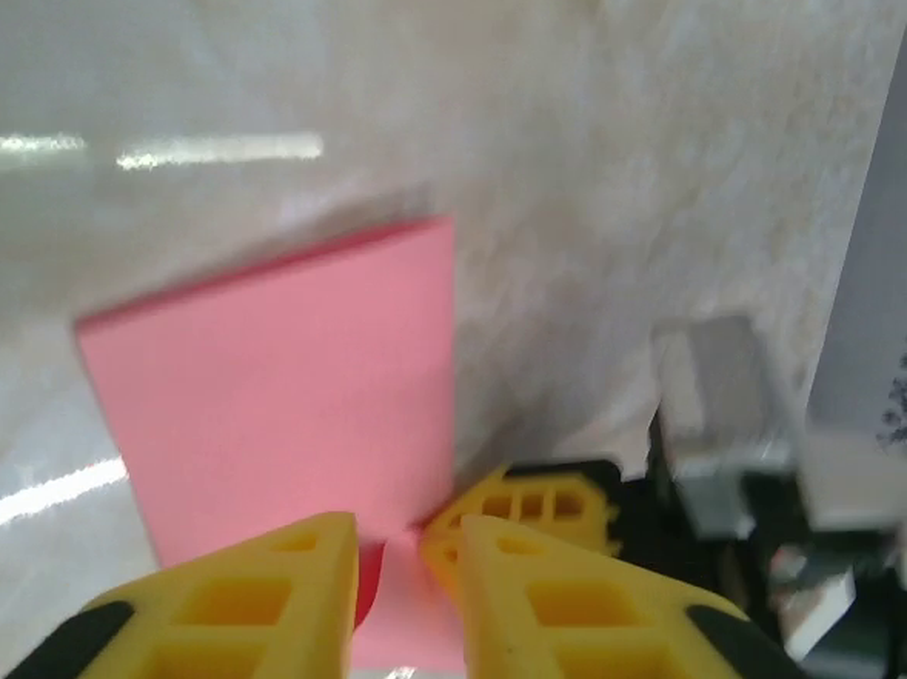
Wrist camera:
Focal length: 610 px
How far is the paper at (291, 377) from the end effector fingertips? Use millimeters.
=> 69
